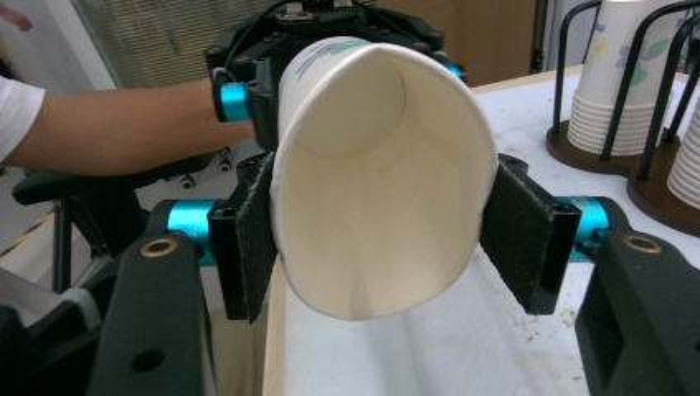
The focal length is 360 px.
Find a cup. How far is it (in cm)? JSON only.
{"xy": [387, 159], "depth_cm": 15.4}
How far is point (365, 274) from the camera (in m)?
0.111
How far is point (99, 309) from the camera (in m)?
0.067
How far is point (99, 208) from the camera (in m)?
0.414
